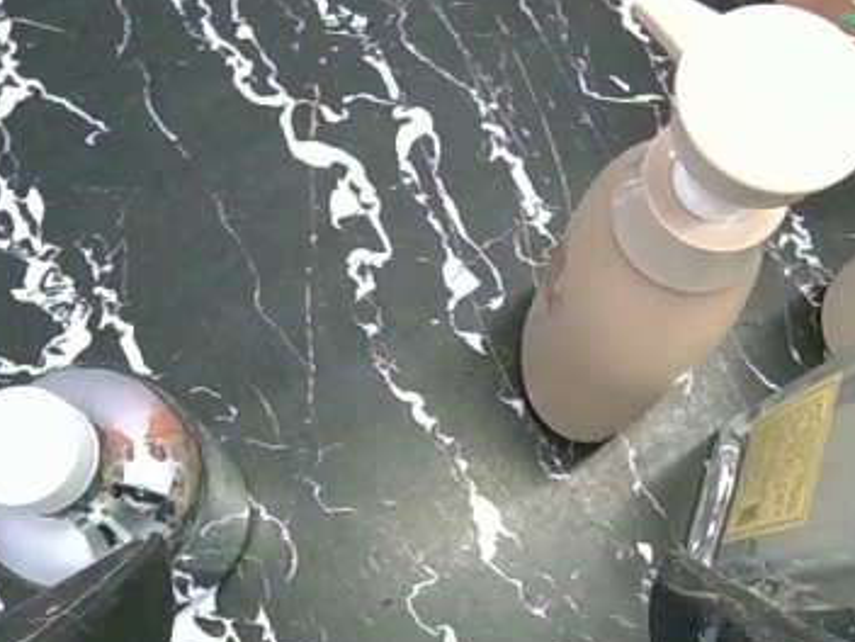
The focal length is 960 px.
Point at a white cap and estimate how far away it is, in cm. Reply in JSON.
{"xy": [27, 448], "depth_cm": 23.6}
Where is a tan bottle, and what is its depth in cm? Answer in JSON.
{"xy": [778, 103], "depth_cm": 21.7}
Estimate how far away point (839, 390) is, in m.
0.291
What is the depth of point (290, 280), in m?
0.421
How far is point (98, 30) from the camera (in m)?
0.441
